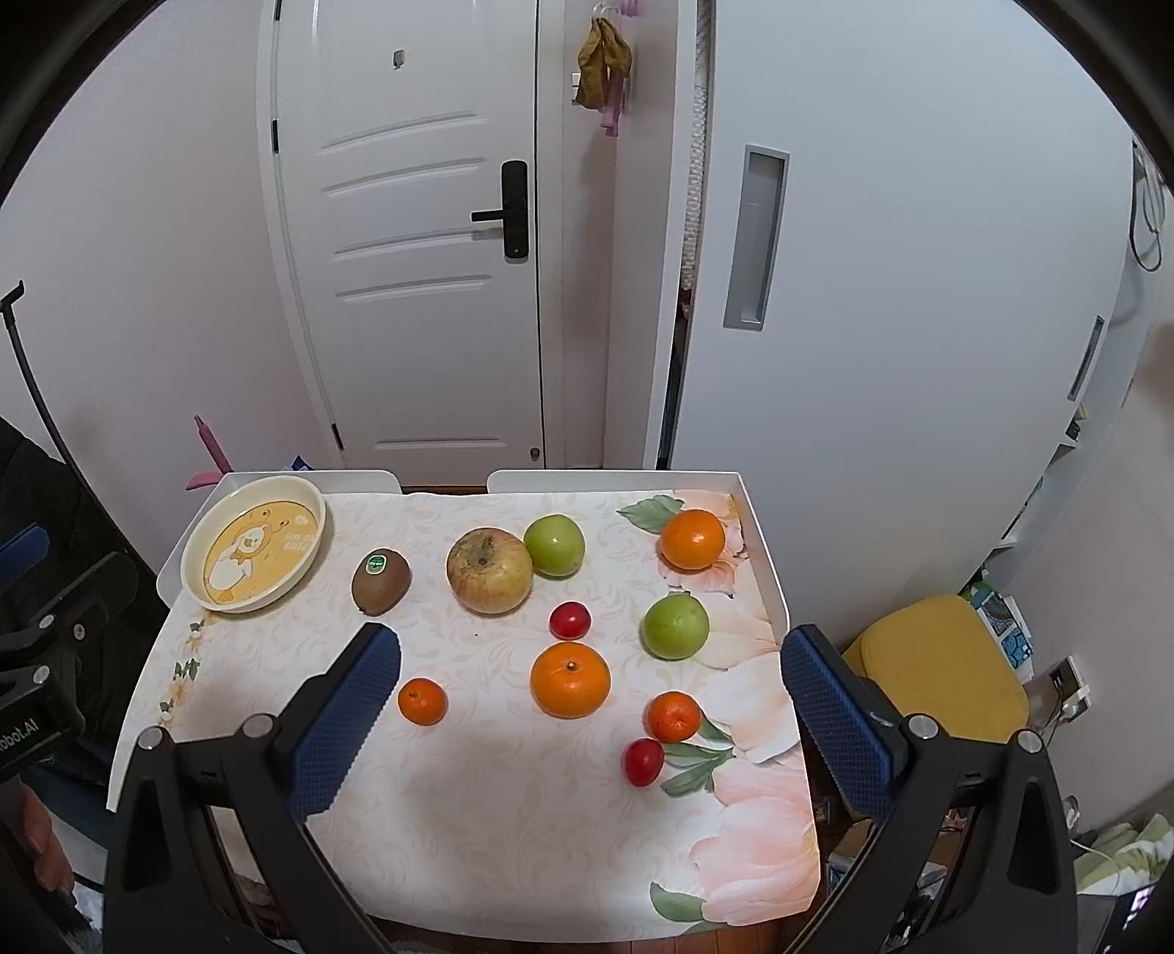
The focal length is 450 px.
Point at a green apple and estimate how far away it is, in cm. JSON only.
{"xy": [555, 545], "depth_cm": 38.0}
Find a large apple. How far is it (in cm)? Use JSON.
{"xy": [490, 571], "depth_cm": 33.9}
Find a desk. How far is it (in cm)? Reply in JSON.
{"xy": [514, 845], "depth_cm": 23.0}
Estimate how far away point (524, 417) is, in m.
1.410
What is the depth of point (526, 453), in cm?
150.8
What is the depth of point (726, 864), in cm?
21.7
